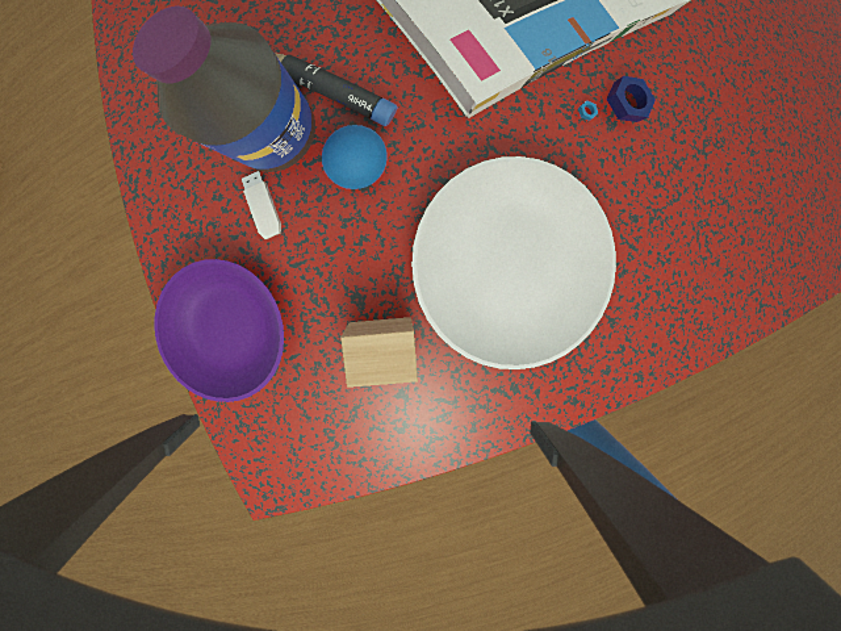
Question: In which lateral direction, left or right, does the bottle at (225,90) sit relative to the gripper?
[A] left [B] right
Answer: [A] left

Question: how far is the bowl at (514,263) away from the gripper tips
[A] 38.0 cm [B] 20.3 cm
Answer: [B] 20.3 cm

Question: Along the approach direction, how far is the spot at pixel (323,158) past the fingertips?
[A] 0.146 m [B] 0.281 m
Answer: [A] 0.146 m

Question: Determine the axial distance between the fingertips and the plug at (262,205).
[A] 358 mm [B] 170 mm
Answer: [B] 170 mm

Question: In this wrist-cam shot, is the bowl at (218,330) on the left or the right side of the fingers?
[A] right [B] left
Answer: [B] left

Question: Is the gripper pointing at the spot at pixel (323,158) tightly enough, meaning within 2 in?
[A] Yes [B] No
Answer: [B] No

